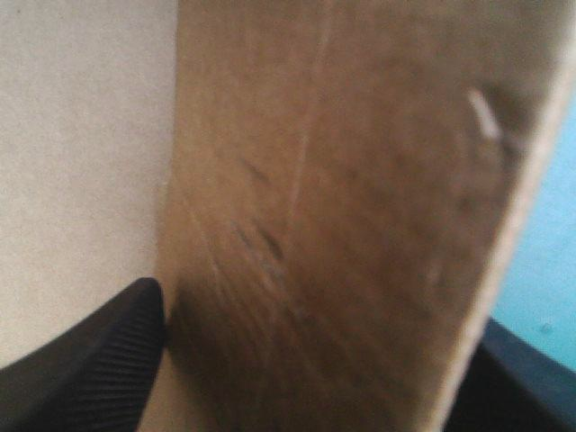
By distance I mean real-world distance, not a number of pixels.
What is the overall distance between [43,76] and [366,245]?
0.131 m

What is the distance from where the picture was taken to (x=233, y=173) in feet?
0.330

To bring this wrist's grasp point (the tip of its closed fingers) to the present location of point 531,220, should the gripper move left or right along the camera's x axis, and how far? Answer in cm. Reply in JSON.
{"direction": "right", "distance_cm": 8.2}

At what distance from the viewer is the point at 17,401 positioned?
0.065 metres

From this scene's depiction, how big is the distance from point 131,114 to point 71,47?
0.091 ft

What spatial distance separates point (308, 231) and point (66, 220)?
0.120 m

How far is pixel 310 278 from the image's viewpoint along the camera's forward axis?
8.0cm

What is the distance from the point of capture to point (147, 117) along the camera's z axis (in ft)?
0.493

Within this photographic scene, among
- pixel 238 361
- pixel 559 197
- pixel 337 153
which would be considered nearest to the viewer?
pixel 337 153

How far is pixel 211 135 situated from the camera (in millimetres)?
110

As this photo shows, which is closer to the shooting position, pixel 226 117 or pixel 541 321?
pixel 226 117

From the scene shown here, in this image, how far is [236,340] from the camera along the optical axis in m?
0.099

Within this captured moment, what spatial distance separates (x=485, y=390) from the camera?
0.085 m

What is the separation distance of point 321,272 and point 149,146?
9.7 centimetres

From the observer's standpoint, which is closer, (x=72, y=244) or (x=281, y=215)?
(x=281, y=215)

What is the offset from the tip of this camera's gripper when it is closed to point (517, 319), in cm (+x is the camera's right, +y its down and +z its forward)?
(8.2, 1.3, 4.1)

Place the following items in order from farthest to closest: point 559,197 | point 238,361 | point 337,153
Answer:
point 559,197
point 238,361
point 337,153

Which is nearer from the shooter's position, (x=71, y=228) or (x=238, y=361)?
(x=238, y=361)

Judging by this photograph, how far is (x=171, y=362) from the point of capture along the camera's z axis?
0.416 ft

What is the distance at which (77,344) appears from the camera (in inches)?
3.32

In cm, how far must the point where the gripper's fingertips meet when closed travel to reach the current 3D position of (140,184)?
7.3

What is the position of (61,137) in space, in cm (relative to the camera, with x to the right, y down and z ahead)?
(-7.8, -2.0, 15.4)

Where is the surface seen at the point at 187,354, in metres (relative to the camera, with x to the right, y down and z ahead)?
(-0.026, 0.042, 0.118)

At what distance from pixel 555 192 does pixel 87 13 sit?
16.3 cm

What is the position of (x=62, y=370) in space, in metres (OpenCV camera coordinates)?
(-0.037, 0.029, 0.075)

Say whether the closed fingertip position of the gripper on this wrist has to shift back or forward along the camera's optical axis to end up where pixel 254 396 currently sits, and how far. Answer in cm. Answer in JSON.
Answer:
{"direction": "back", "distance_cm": 2.8}

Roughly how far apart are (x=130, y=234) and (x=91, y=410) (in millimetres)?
90
